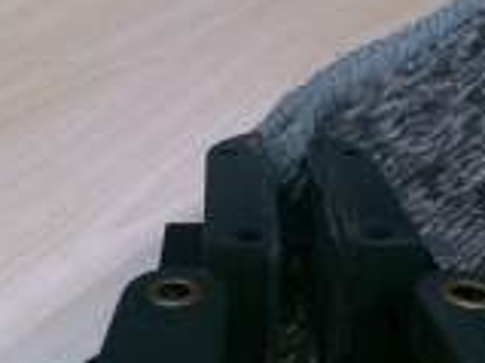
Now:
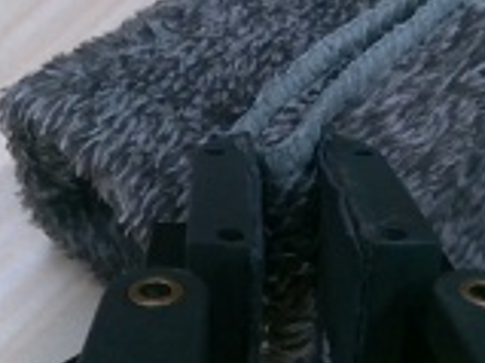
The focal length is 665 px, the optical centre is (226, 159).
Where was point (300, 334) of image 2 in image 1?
moved
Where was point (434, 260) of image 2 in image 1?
on the gripper
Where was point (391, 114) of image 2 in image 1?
moved
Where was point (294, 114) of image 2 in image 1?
moved
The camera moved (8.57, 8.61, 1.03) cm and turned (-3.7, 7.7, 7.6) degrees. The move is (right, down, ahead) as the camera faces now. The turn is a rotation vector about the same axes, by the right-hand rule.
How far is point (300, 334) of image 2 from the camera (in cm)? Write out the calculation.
Match in image 1: it moved, so can't triangulate
Depth ≈ 10.0 cm
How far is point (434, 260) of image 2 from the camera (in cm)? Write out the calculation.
Match in image 1: it moves with the camera, so can't triangulate
Depth ≈ 7.4 cm
